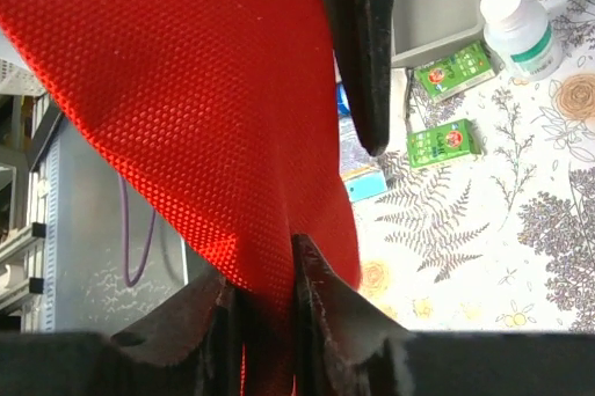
- sideways offset of the green box near (x=443, y=143) from fingertips: right 15.5 cm
- remaining stroke from fingertips to the green box near (x=443, y=143): 23.7 cm
- end effector tip to the white-capped bottle distance: 31.8 cm
